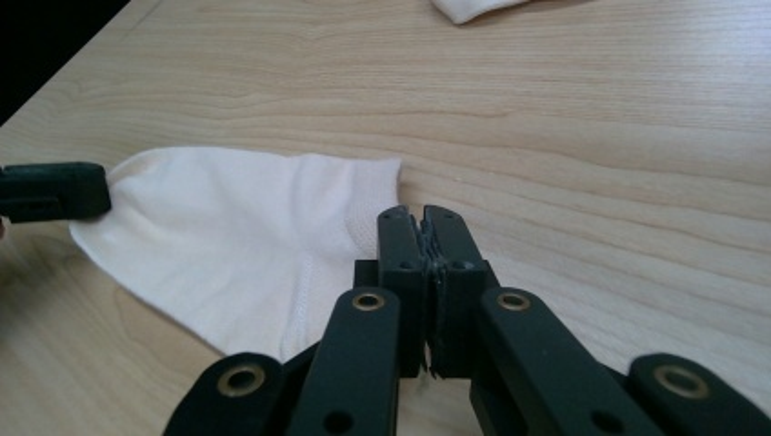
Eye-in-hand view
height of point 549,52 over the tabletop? about 0.0 cm
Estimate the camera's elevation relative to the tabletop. about 11.9 cm
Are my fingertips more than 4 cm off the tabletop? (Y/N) N
